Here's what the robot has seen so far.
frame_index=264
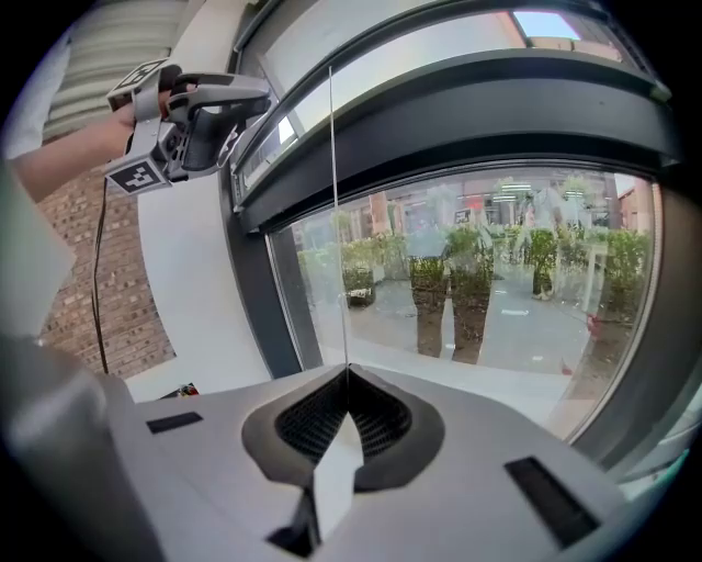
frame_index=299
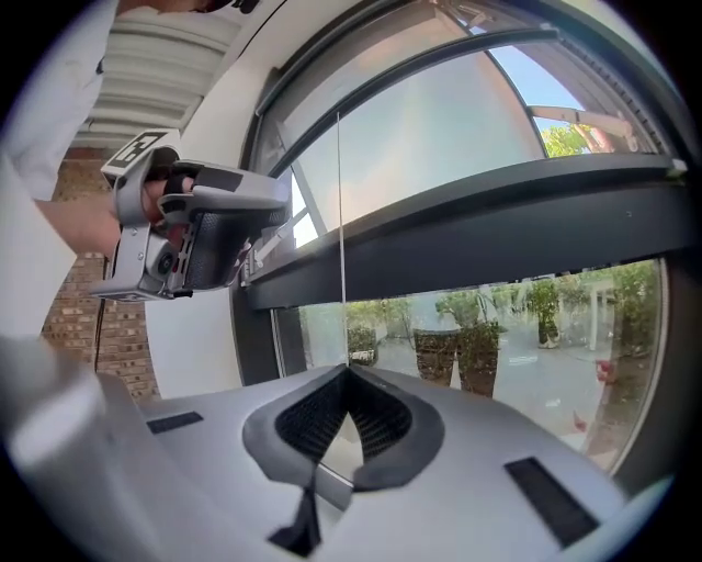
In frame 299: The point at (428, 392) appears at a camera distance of 7 centimetres.
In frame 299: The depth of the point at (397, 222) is 16 centimetres.
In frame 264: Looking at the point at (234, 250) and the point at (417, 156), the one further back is the point at (234, 250).
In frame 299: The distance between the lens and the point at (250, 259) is 44 centimetres.
